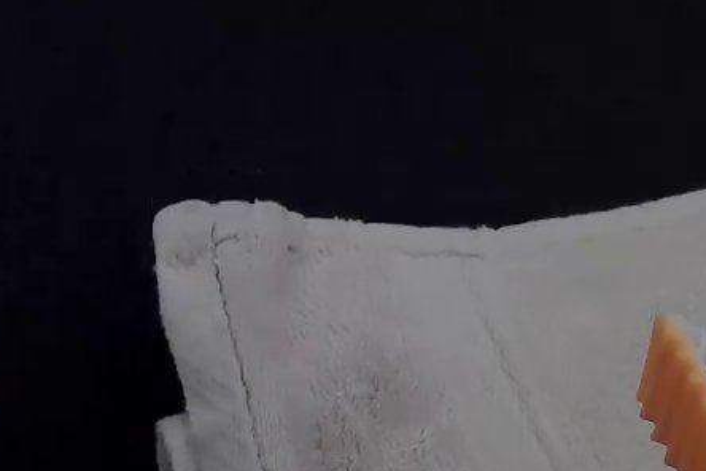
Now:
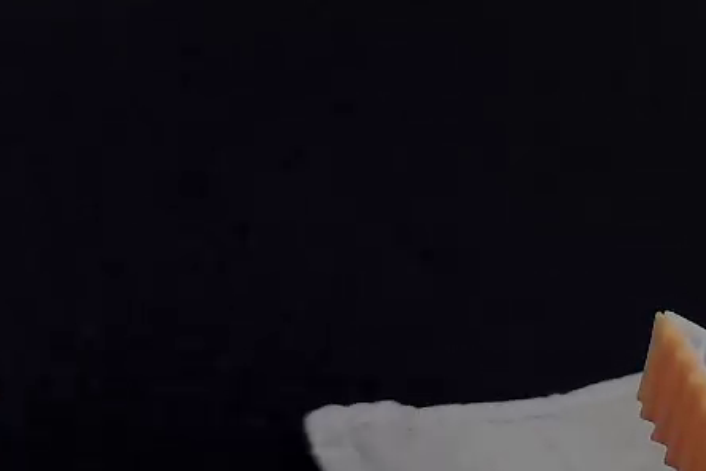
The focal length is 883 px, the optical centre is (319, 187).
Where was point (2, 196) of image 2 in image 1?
out of view
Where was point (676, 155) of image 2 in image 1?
out of view
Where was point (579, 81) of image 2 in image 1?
out of view
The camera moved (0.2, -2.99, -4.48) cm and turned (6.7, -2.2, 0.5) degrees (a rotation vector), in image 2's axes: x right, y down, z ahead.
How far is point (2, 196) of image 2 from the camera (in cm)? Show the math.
In image 1: out of view, so can't triangulate
Depth ≈ 30.1 cm
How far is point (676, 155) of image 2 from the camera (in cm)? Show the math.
In image 1: out of view, so can't triangulate
Depth ≈ 37.2 cm
